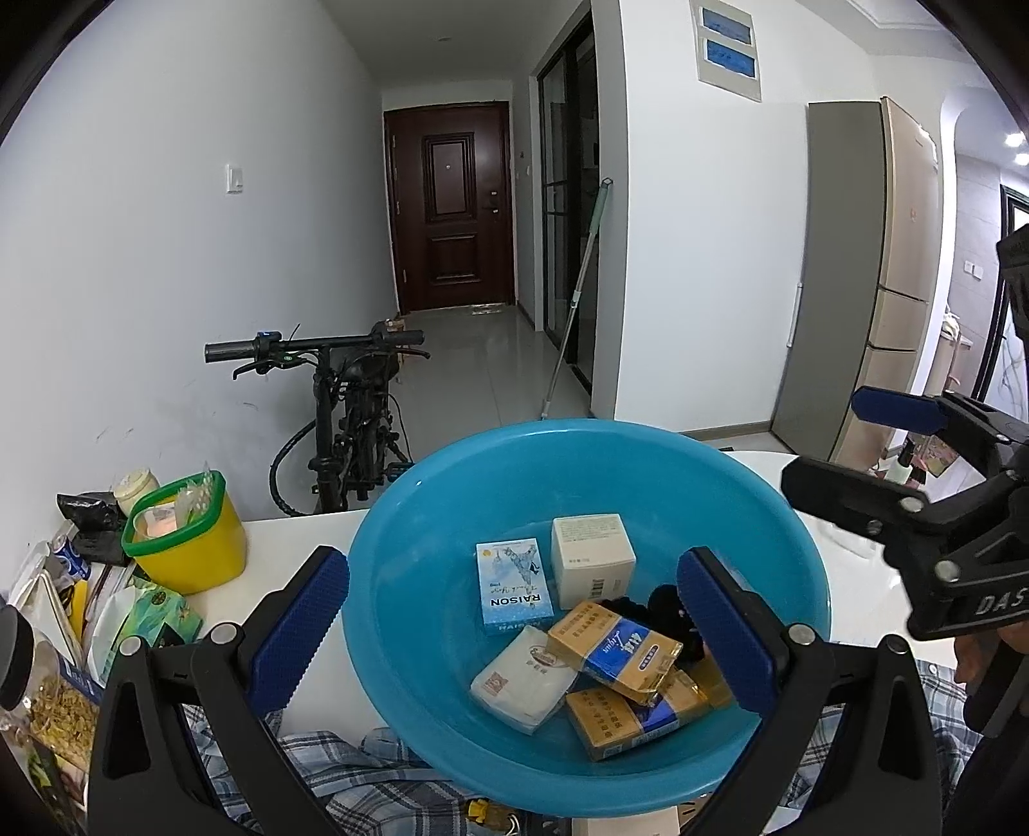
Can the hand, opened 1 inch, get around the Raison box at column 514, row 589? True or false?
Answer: False
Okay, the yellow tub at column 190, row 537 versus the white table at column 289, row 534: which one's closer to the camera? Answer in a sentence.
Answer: Looking at the yellow tub at column 190, row 537 and the white table at column 289, row 534, the camera sits closer to the yellow tub.
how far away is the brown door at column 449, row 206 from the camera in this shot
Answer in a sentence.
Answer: The brown door at column 449, row 206 has a depth from the camera of 133.9 inches.
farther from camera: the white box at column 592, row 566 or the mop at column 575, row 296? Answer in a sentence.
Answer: Seen from the camera, of the white box at column 592, row 566 and the mop at column 575, row 296 the further one is the mop.
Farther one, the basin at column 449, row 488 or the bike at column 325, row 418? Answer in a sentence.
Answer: As for the basin at column 449, row 488 and the bike at column 325, row 418, the farther away is the bike.
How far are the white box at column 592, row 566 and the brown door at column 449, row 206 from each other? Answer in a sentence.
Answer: Taking depth into account, the white box at column 592, row 566 and the brown door at column 449, row 206 are 156.2 inches apart.
